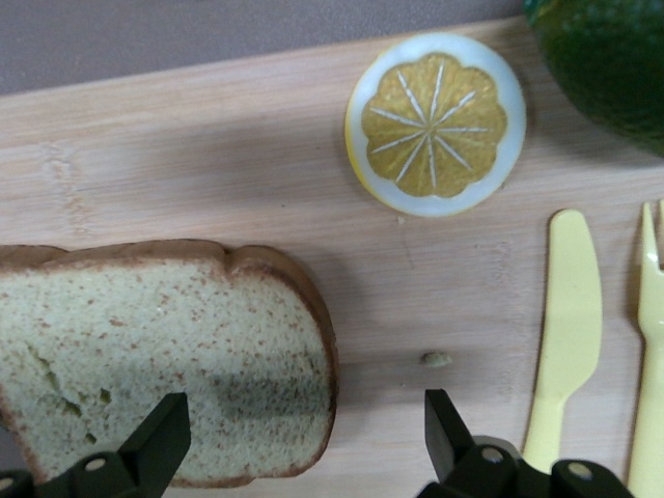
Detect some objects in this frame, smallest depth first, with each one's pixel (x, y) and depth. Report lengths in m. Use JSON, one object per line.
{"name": "lemon slice", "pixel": [436, 125], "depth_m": 0.130}
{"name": "wooden cutting board", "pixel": [234, 153], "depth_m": 0.141}
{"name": "bread slice", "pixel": [91, 341], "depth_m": 0.157}
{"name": "yellow plastic knife", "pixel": [571, 338], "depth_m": 0.158}

